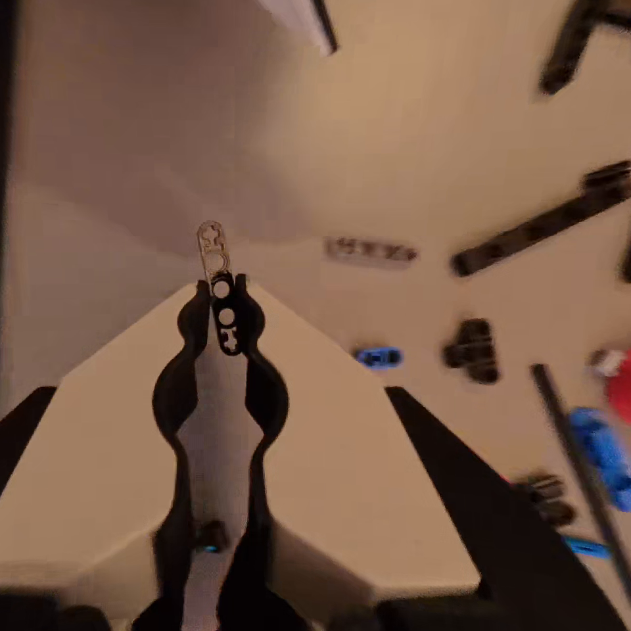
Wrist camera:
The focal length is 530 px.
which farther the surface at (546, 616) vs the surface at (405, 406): the surface at (405, 406)
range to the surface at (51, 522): 64 millimetres
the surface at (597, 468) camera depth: 206 millimetres
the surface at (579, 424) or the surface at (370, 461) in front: the surface at (370, 461)
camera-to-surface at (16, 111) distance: 168 millimetres
